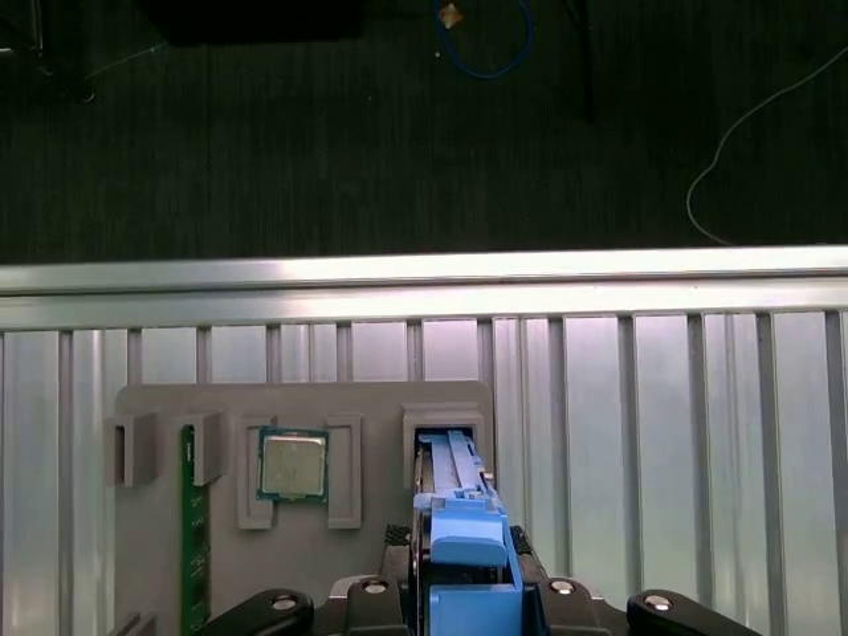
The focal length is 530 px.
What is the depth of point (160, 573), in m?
0.281
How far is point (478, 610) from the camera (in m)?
0.113
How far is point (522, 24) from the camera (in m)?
1.141
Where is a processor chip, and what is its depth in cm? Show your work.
Location: (293, 456)
Edges: (292, 429), (292, 498)
Size in the image = 498 − 429 = 69 px
Actual size ≈ 3.6 cm
Depth = focal length × actual size / size in the image = 530 × 3.6 / 69 = 27.7 cm
